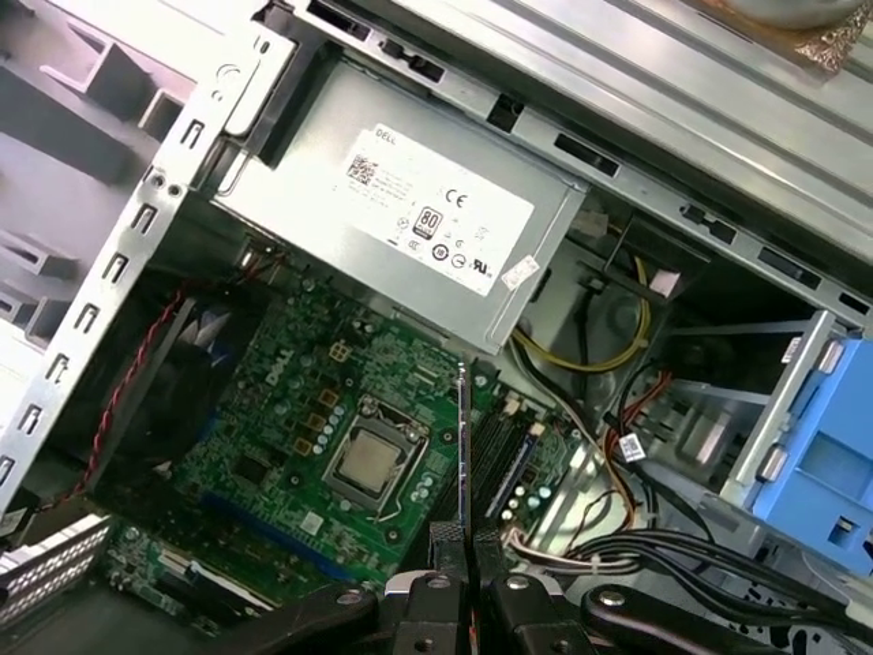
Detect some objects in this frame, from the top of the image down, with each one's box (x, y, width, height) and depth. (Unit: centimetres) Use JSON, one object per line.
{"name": "gray plastic panel", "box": [0, 3, 157, 344], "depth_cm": 37.3}
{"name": "silver CPU processor", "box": [213, 63, 374, 290], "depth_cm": 22.1}
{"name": "yellow cable", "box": [513, 257, 138, 117], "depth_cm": 31.9}
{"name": "green motherboard", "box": [102, 277, 471, 332], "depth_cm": 35.9}
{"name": "black cooling fan", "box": [49, 288, 216, 184], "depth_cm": 25.2}
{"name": "black RAM module", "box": [398, 407, 138, 163], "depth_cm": 35.3}
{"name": "silver CPU processor", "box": [322, 416, 104, 97], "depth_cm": 35.5}
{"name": "black cable bundle", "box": [573, 529, 300, 114], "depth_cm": 29.4}

